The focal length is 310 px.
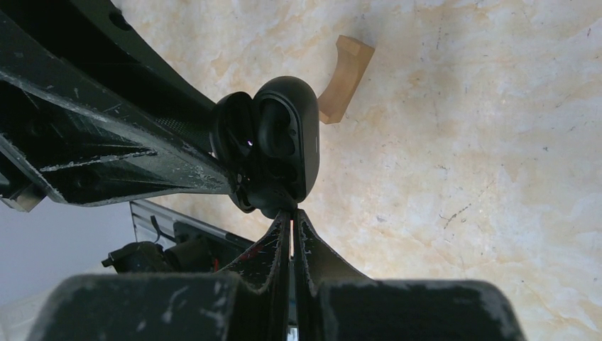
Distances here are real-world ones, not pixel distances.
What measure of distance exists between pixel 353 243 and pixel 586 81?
227 mm

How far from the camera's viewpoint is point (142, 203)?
0.666 m

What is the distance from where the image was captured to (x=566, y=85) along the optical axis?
0.638 feet

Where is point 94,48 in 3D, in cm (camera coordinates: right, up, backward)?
(-8.7, 5.2, -12.8)

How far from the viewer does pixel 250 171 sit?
0.140m

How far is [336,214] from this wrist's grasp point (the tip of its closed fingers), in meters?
0.193

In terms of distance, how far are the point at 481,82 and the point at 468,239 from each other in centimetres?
12.5

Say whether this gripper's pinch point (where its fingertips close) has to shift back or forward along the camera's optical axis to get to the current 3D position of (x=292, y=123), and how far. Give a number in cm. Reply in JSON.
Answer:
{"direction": "back", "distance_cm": 2.6}

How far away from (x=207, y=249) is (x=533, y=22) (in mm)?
482

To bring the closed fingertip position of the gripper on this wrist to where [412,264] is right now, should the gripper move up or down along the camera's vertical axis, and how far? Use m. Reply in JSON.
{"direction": "down", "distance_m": 0.067}

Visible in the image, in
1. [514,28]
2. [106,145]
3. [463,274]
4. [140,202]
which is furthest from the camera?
[140,202]

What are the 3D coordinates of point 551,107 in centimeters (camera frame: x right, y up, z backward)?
(16.6, 4.3, -20.1)

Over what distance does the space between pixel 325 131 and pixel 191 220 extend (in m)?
0.337

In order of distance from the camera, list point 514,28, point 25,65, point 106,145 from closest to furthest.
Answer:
point 25,65 → point 106,145 → point 514,28

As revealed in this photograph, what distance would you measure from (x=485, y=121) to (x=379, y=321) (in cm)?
24.1

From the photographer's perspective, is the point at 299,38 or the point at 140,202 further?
the point at 140,202

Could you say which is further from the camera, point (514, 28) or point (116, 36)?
point (514, 28)

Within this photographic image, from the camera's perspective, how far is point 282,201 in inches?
5.66

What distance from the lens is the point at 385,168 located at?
28.7cm

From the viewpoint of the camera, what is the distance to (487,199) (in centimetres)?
23.7

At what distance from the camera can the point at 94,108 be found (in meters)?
0.109

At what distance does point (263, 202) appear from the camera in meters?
0.145

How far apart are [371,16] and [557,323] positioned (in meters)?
0.281

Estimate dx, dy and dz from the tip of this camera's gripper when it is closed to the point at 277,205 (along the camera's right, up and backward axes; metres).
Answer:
(-0.007, 0.005, 0.005)

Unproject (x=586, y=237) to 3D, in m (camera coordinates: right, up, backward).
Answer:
(0.192, -0.044, -0.204)

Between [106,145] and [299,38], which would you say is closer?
[106,145]

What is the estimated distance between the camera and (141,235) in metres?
0.708
